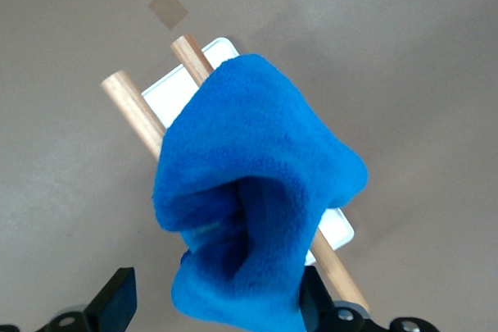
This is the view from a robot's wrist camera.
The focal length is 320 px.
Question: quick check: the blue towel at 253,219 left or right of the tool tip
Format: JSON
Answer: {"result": "right"}

